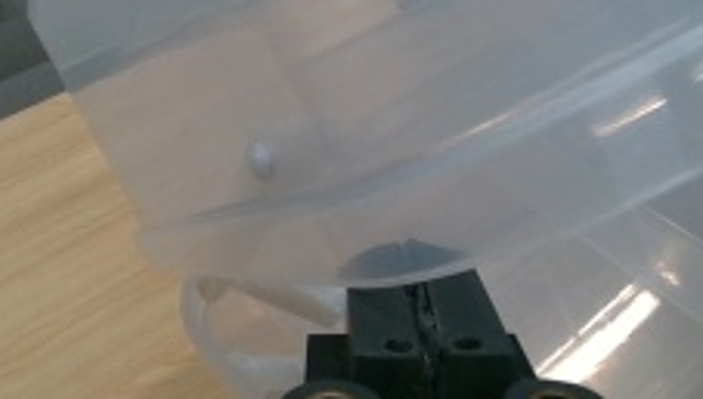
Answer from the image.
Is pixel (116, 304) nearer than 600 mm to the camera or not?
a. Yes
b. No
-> a
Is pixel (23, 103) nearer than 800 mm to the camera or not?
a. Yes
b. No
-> b
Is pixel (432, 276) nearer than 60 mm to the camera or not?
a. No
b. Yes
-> a
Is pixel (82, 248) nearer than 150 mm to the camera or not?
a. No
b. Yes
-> a
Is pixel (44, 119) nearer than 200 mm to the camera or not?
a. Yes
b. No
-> b
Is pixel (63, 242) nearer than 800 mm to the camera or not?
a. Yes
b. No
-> a
